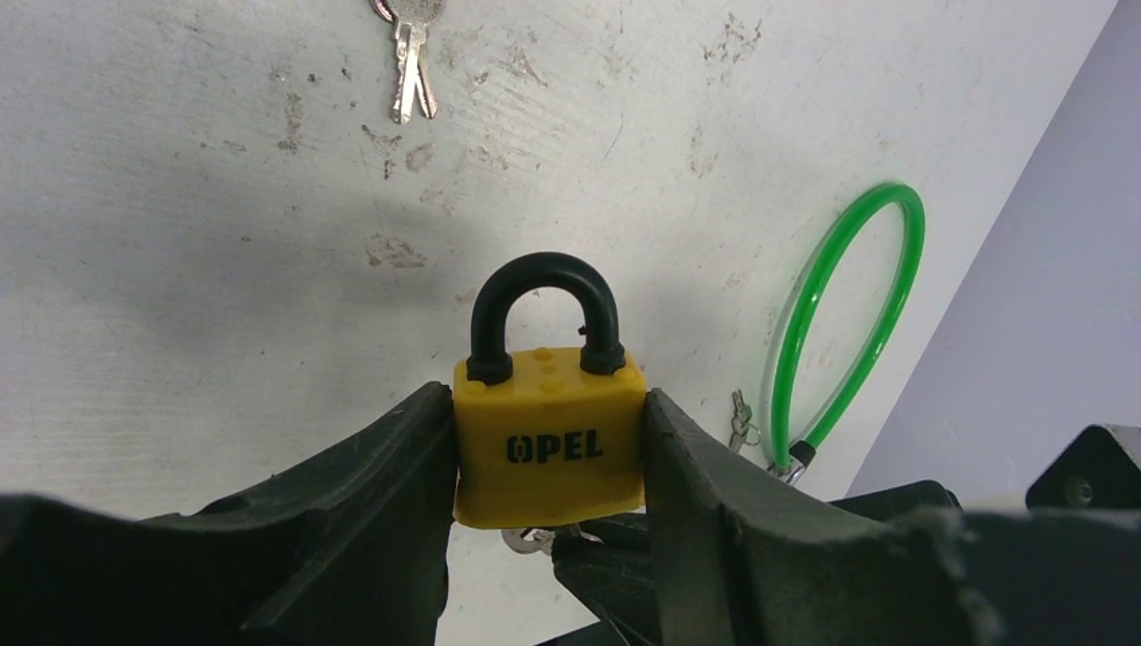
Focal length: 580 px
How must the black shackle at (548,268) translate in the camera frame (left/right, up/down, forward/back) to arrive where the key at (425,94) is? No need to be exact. left by 4 cm / up by 6 cm / forward by 5 cm
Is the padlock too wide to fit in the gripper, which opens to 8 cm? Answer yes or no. no
